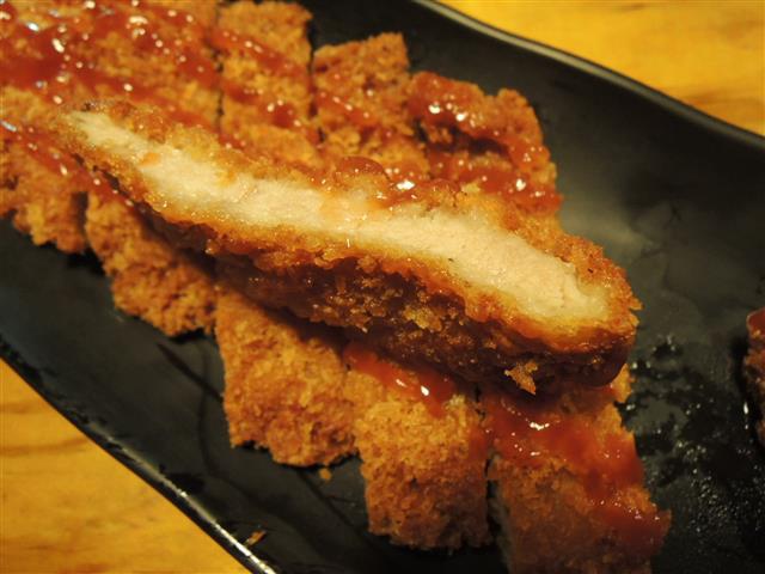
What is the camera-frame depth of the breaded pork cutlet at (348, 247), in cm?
12.9
